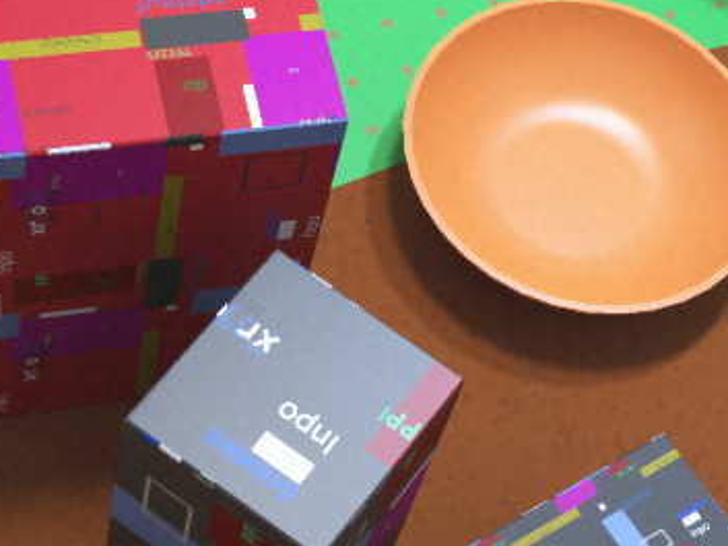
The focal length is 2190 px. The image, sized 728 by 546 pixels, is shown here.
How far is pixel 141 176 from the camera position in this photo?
0.63m

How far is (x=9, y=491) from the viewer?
0.74 meters

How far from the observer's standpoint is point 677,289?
0.79 m

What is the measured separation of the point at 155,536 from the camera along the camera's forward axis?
2.165 ft

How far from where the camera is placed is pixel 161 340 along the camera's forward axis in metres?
0.73

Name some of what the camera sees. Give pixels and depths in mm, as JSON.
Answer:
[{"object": "bowl", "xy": [586, 155], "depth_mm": 839}, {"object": "box", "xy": [135, 155], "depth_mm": 623}]

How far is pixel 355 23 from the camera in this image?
2.818 ft

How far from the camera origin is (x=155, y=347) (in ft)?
2.40

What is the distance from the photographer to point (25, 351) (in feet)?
2.33
